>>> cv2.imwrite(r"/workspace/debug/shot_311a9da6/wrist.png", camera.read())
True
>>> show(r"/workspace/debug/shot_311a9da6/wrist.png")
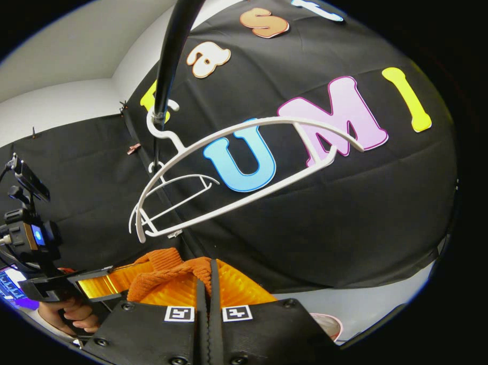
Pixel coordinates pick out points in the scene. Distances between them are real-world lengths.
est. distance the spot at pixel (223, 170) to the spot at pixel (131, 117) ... 81.5 centimeters
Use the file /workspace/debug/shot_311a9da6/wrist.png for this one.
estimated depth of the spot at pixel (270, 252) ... 84.5 centimeters
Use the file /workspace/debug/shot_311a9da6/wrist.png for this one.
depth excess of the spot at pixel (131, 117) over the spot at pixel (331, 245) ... 23.5 centimeters
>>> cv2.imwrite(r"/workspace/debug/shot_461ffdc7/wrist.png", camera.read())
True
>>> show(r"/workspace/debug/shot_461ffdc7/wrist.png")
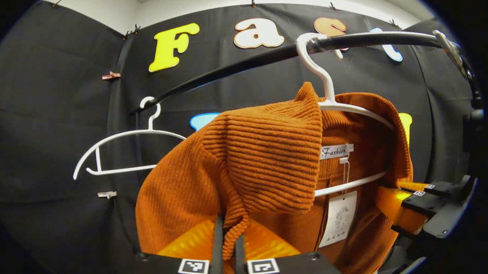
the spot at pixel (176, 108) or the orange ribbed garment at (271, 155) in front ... the orange ribbed garment at (271, 155)
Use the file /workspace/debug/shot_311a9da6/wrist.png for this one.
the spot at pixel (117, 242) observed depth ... 76.1 centimeters
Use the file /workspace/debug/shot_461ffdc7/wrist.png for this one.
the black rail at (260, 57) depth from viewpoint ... 18.1 centimeters
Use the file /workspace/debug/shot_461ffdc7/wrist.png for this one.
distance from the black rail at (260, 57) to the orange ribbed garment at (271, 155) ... 14.7 centimeters
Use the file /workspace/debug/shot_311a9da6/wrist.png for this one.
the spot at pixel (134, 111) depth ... 88.3 centimeters
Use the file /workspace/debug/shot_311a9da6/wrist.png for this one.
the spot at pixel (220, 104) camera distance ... 67.9 centimeters
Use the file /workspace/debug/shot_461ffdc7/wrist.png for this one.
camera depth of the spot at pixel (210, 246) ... 8.0 centimeters
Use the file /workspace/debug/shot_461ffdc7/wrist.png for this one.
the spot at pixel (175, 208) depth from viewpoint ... 11.3 centimeters
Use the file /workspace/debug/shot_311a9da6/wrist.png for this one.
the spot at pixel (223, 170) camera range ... 78.9 centimeters
